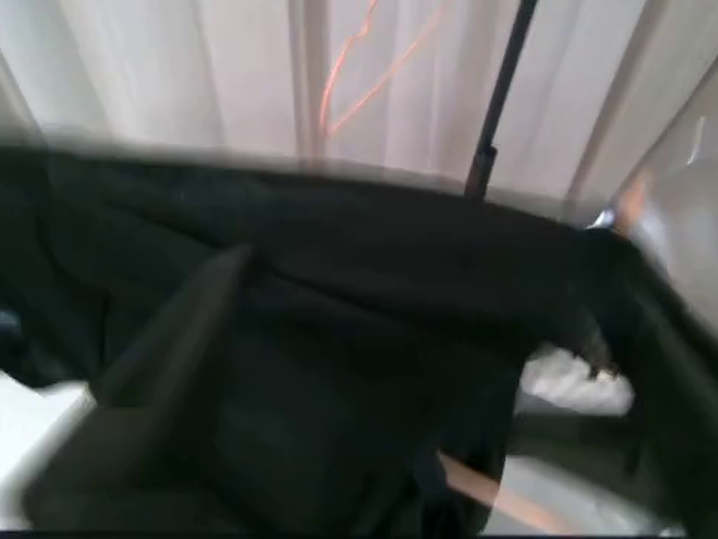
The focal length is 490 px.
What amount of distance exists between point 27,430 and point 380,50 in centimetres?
118.6

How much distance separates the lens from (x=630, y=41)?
44.89 inches

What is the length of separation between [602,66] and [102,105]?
3.651 feet

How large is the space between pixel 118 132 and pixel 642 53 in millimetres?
1241

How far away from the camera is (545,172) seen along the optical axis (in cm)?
137.3

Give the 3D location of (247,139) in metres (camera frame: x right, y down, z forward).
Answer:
(-0.244, -0.285, 1.082)

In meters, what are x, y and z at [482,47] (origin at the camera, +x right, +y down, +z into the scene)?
(0.268, -0.481, 1.041)

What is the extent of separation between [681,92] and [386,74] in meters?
0.925

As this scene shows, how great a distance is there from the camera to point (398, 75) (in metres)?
1.038

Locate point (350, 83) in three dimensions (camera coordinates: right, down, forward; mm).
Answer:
(-16, -394, 1031)

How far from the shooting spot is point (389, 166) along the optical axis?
1.213m

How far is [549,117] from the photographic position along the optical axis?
4.020ft

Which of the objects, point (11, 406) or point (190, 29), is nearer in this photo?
point (190, 29)

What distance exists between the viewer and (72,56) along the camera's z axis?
881mm

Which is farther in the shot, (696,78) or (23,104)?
(696,78)

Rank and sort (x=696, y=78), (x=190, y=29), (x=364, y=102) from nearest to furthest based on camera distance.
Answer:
(x=190, y=29) < (x=364, y=102) < (x=696, y=78)

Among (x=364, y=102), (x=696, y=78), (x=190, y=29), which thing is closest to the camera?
(x=190, y=29)

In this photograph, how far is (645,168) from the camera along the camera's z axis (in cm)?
160.5

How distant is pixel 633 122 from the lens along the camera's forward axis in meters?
1.365

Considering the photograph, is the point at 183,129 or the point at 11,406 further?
the point at 11,406

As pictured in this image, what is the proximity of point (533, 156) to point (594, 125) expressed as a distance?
17.8cm

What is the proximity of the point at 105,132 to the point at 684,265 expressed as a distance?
1.668 m

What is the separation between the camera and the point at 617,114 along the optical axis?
1.318m
